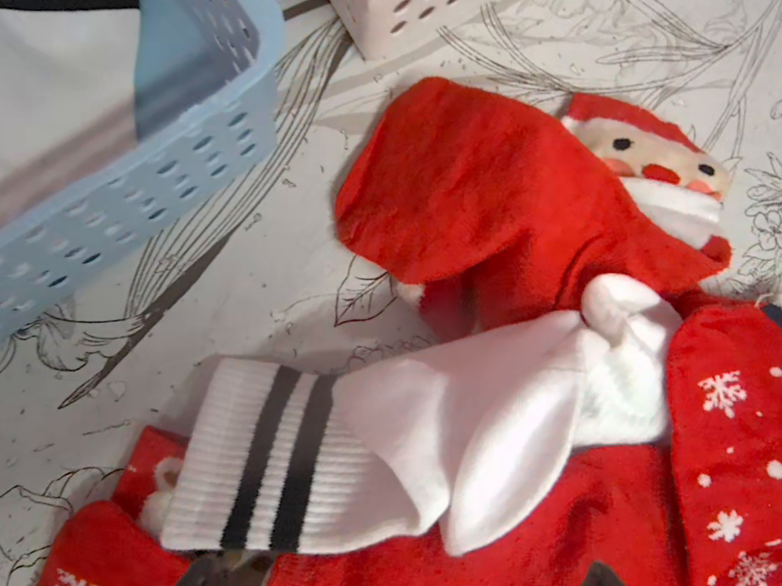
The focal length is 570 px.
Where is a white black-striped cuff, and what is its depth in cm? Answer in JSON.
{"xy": [282, 487], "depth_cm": 19.9}
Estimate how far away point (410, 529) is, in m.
0.17
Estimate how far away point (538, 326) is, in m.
0.22
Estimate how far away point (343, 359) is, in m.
0.25
